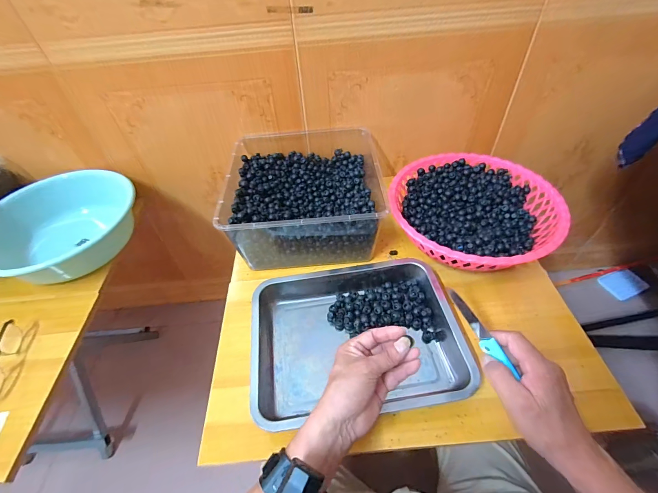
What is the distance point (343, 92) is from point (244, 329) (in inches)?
20.01

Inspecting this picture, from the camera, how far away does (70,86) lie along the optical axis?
618mm

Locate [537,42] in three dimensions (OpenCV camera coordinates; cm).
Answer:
(40.1, -39.2, 61.4)

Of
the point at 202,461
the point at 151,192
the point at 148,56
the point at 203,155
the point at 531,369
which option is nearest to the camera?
the point at 531,369

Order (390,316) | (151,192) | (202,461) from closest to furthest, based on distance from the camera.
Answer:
1. (202,461)
2. (390,316)
3. (151,192)

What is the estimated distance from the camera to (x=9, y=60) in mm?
572

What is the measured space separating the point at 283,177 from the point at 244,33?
273 mm

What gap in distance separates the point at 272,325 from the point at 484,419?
34.2cm

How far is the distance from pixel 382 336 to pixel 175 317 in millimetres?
883

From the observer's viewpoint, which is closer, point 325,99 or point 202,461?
point 202,461

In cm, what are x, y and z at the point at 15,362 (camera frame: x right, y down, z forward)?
(-53.1, 19.6, 54.2)

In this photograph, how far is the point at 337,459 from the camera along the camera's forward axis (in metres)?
0.339

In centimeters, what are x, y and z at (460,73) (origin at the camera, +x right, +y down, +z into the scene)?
(27.0, -35.5, 65.5)

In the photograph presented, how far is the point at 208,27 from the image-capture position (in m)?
0.566

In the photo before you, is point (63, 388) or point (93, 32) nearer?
point (93, 32)

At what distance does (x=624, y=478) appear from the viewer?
28.7 cm

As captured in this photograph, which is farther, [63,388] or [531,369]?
[63,388]

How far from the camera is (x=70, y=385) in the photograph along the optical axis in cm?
77.5

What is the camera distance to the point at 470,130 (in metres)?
0.733

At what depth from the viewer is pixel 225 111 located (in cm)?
67.7

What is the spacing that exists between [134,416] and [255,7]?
1.064 metres

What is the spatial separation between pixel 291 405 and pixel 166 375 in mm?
744

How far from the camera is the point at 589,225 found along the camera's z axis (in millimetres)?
986
